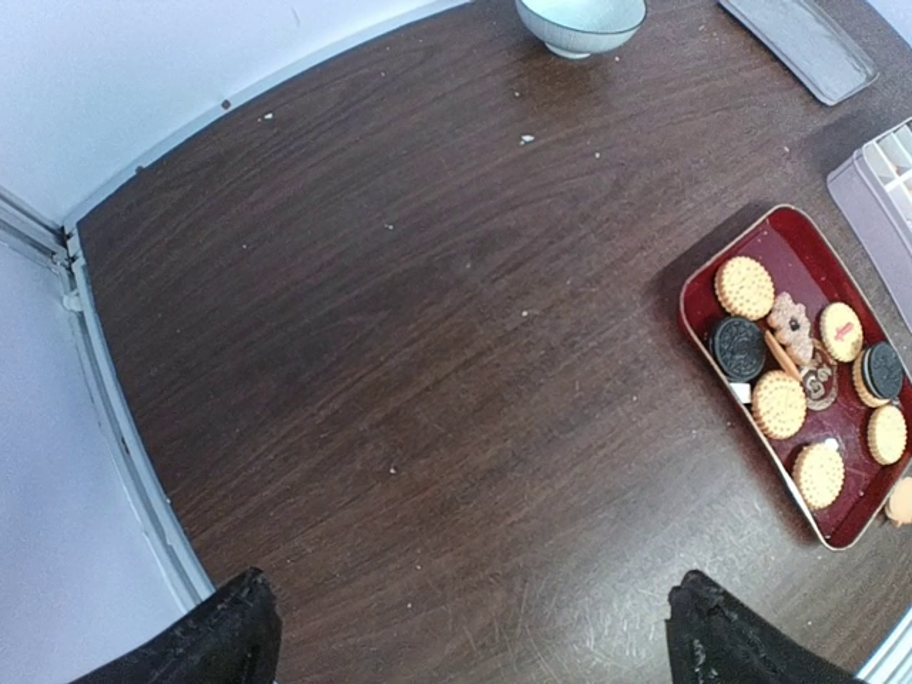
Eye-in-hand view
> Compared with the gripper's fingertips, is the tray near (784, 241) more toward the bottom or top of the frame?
top
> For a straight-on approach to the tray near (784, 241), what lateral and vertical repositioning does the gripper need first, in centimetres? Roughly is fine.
right: 25 centimetres / up: 4 centimetres
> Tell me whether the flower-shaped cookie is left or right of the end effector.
right
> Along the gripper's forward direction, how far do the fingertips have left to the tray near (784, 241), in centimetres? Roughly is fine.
~27 centimetres
